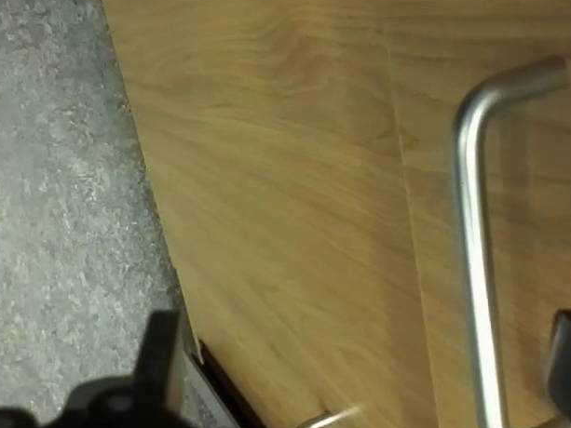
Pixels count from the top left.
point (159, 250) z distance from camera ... 912 millimetres
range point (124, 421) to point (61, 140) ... 769 millimetres
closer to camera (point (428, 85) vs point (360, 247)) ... point (428, 85)
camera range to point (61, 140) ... 824 millimetres
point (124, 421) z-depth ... 107 millimetres
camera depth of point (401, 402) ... 331 millimetres
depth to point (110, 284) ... 894 millimetres
